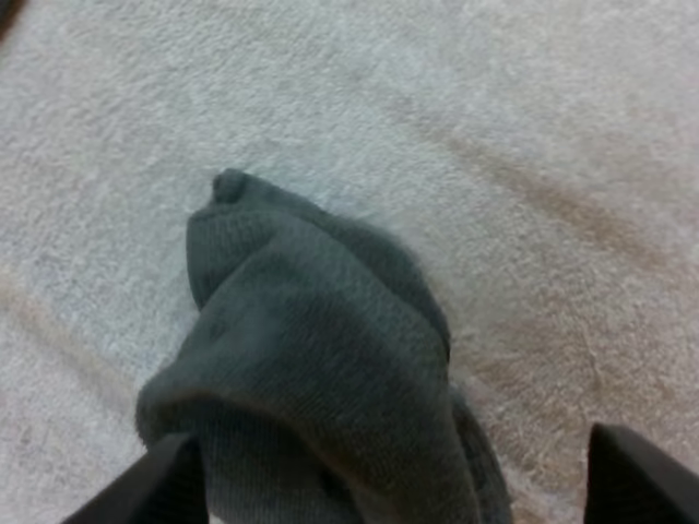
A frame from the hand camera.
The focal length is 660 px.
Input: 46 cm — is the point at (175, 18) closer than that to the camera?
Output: yes
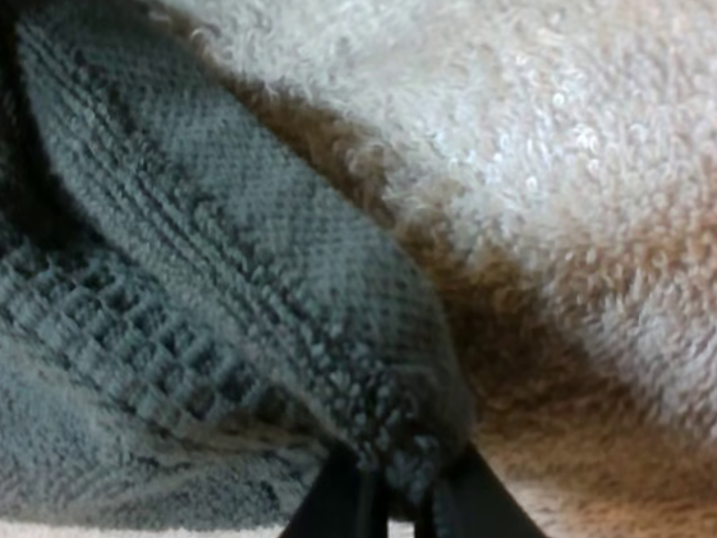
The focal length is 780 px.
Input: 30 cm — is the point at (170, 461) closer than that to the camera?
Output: yes
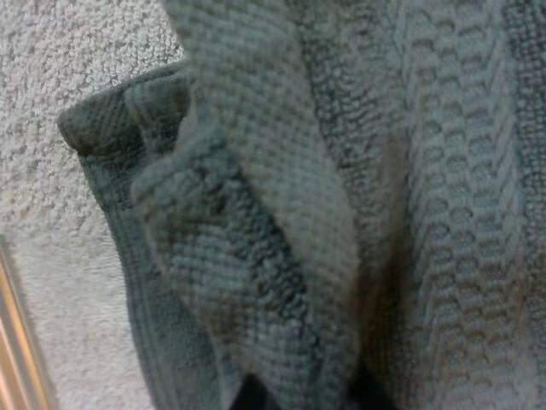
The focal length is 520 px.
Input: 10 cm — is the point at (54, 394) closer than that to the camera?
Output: no
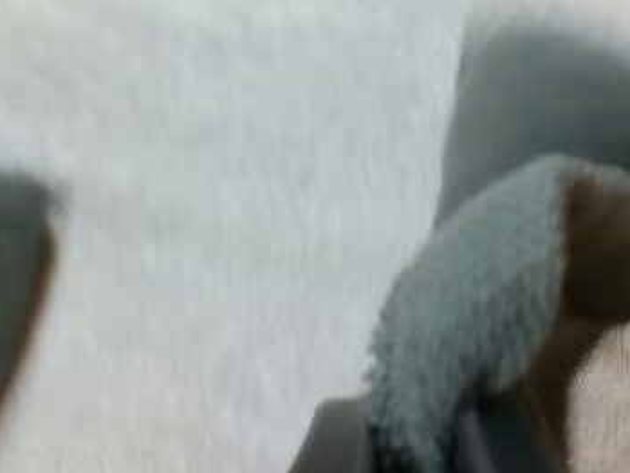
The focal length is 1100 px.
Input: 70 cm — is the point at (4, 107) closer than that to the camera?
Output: yes
